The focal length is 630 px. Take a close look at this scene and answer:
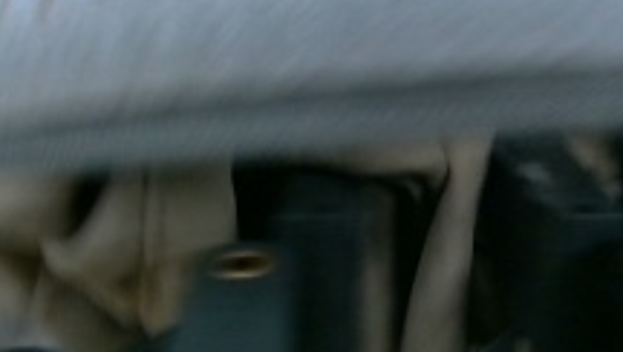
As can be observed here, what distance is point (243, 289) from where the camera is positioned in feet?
0.253

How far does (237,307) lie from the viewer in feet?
0.244

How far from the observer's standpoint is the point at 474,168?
10.3 centimetres

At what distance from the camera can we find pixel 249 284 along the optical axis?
0.078 meters
